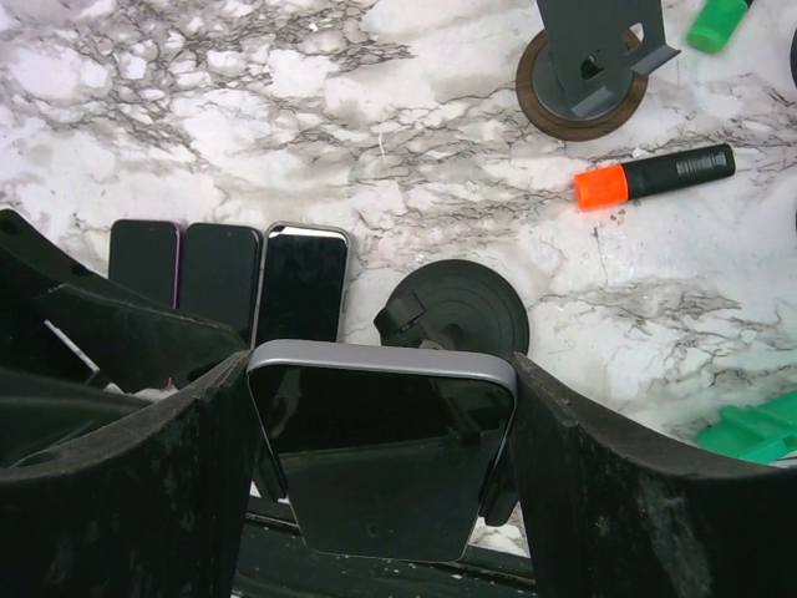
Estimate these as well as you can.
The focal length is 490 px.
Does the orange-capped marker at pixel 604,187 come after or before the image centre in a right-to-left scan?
before
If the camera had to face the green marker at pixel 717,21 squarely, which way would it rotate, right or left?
right
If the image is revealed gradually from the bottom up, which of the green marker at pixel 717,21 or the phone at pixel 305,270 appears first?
the phone
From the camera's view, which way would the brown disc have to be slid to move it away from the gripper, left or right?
right
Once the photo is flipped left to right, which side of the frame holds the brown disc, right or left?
left
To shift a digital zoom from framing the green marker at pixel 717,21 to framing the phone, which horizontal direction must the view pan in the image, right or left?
left
